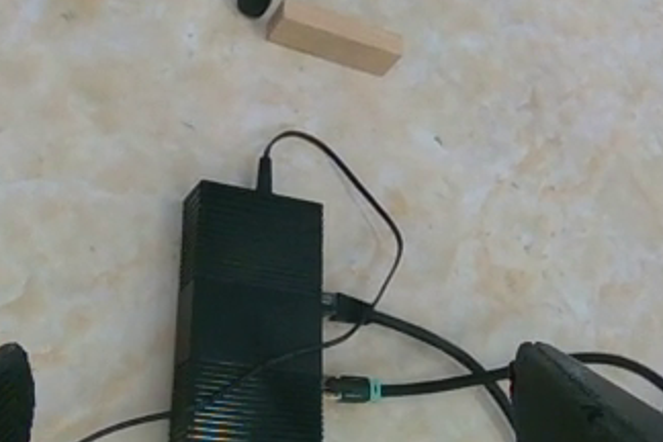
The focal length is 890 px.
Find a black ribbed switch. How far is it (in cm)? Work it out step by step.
Position in the image: (244, 420)
Opposite edges: (176, 331), (321, 341)
Span in pixels = √((321 − 176)² + (341 − 331)²) = 145 px
Actual span ≈ 6.9 cm
Depth = focal length × actual span / span in pixels = 890 × 6.9 / 145 = 42.4 cm
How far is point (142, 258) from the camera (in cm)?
42.9
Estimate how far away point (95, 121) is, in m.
0.446
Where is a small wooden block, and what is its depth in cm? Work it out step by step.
Position in the image: (316, 31)
Opposite edges: (270, 16), (397, 57)
Span in pixels = √((397 − 270)² + (57 − 16)²) = 133 px
Actual span ≈ 7.7 cm
Depth = focal length × actual span / span in pixels = 890 × 7.7 / 133 = 51.5 cm
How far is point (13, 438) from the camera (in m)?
0.134
